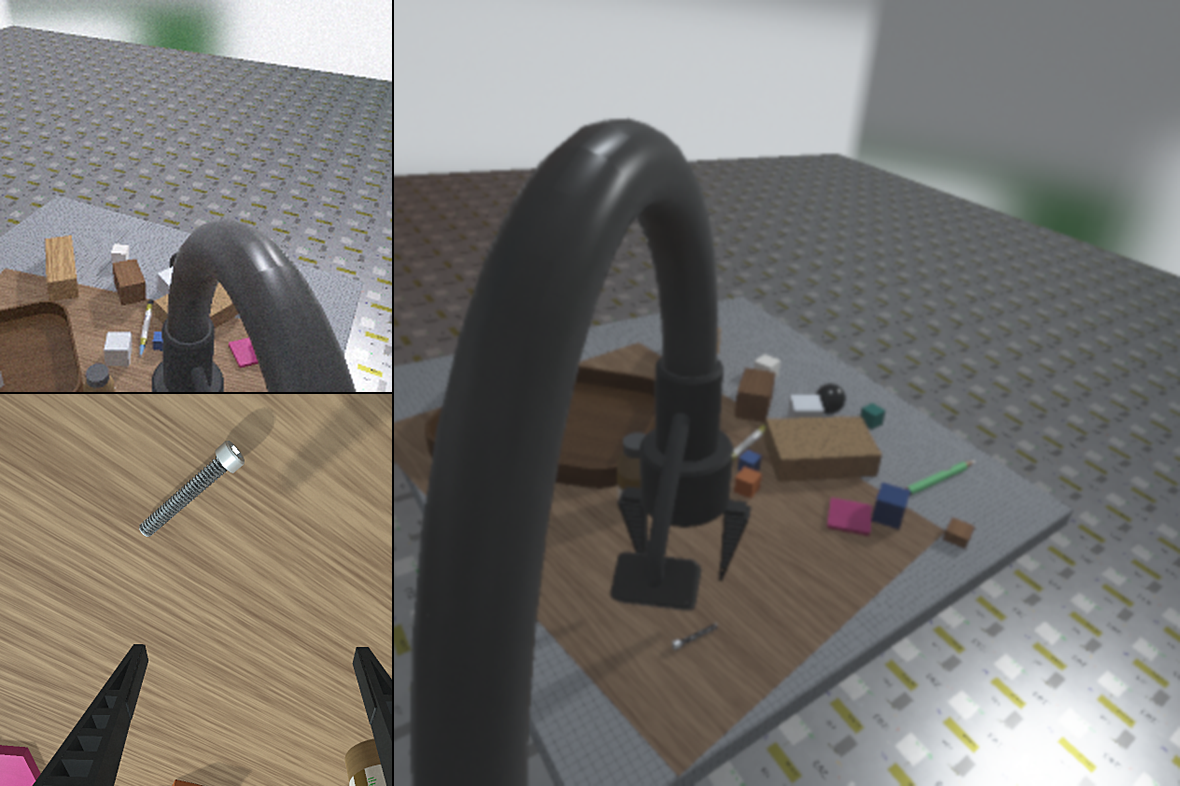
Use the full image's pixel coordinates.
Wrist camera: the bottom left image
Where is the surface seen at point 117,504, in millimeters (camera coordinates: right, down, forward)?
(-28, -31, 143)

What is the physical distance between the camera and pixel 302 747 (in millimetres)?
226

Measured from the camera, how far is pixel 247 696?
0.202 metres

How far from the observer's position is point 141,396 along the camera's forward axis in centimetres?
11.9

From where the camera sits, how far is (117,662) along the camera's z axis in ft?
0.648

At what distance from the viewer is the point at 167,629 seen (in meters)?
0.179

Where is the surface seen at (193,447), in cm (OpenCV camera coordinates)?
(-0.1, -4.7, 12.6)

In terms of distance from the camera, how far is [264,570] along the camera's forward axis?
15.2 cm

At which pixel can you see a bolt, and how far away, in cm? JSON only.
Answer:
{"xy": [194, 486], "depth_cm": 12.7}

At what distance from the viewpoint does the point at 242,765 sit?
0.804 ft

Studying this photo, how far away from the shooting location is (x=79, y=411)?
124 mm
